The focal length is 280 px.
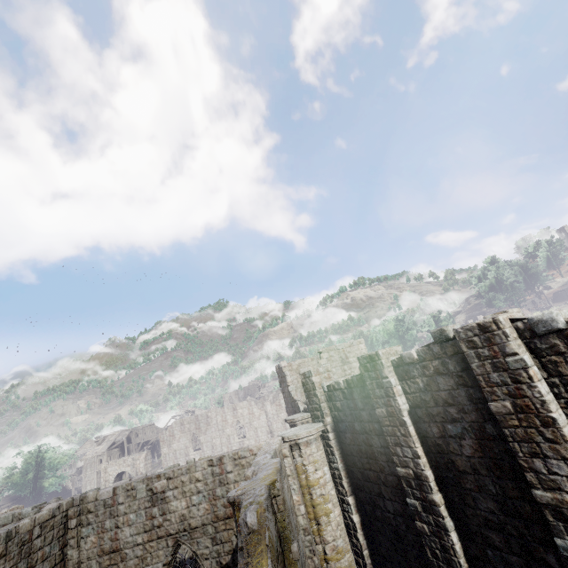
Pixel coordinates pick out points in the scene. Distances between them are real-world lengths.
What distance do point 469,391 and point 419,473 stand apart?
347 cm

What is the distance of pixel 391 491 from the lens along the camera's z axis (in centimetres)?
1102

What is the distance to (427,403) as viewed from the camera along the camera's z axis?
9.51m

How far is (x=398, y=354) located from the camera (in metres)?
11.1

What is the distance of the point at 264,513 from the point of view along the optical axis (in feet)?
21.2

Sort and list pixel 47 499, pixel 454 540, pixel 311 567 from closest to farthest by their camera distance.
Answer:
pixel 454 540
pixel 311 567
pixel 47 499

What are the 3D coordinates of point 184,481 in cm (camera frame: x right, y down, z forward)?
(-443, 876, 1260)

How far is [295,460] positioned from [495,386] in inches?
369

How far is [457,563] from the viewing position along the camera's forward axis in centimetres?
852

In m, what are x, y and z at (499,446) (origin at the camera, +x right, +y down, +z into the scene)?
(5.87, 4.44, 7.75)

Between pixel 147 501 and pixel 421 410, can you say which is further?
pixel 147 501

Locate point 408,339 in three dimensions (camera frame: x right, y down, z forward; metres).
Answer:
(25.52, 11.35, 58.12)

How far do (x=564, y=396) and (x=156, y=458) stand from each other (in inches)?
3140

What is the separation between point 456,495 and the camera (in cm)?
883

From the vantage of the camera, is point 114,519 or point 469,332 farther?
point 114,519

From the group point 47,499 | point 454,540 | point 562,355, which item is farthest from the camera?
point 47,499

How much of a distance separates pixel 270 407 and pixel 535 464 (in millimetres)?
45981

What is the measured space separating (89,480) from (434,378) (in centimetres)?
7287

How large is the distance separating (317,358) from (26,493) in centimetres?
6620

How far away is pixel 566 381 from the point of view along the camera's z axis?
6508 mm

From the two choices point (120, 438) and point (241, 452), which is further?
point (120, 438)

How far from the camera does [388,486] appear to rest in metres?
11.2

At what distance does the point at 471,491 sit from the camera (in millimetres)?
8438
